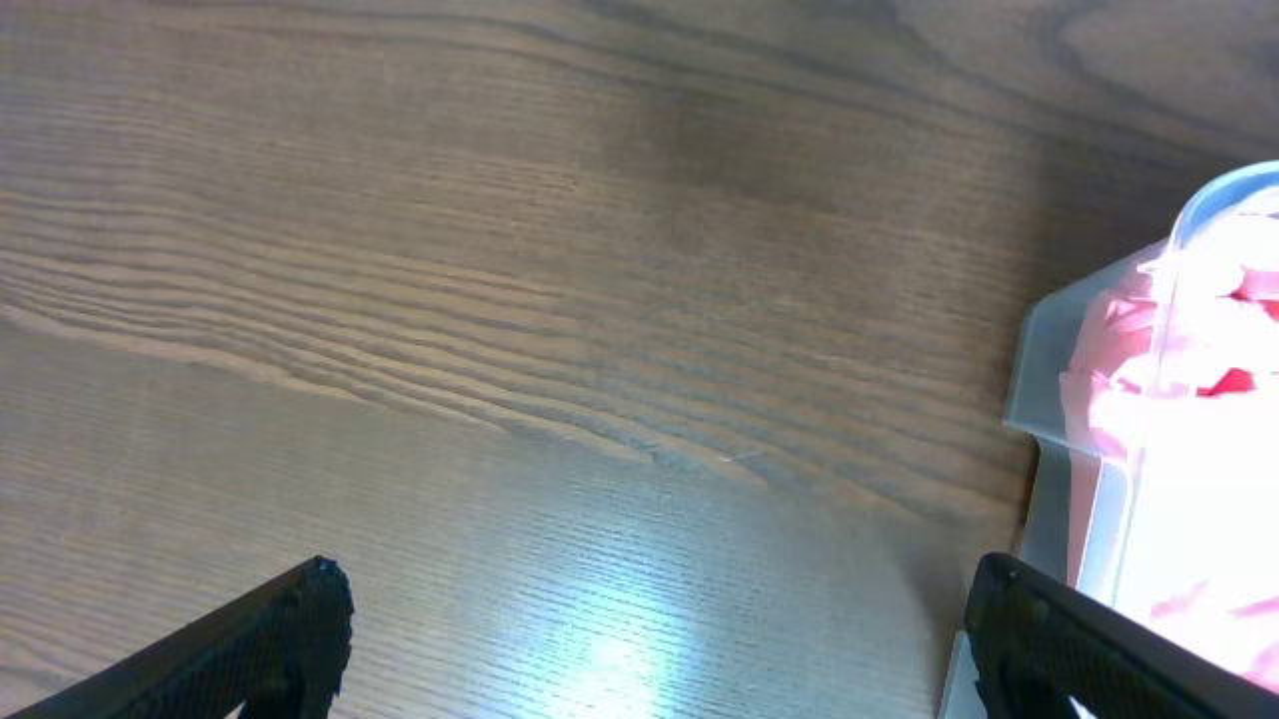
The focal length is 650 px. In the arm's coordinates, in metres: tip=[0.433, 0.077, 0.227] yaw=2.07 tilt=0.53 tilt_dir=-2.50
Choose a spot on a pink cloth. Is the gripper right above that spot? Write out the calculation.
Pink cloth: pixel (1184, 406)
Where the gripper would land: (676, 458)
Error right in the image: about 0.168 m
Error up in the image: about 0.029 m
Image right, in the arm's axes = (cos(yaw), sin(yaw)) = (cos(2.07), sin(2.07)) = (-0.479, 0.878)
Image up, in the arm's axes = (-sin(yaw), cos(yaw)) = (-0.878, -0.479)
Move = error right * image right + error up * image up = 0.168 * (-0.479, 0.878) + 0.029 * (-0.878, -0.479) = (-0.106, 0.134) m
Target = tip + move = (0.433, 0.077) + (-0.106, 0.134) = (0.327, 0.211) m
Length of the move = sqrt((-0.106)^2 + 0.134^2) = 0.171 m
Lined up (within 0.02 m)? 0.171 >= 0.02, so no
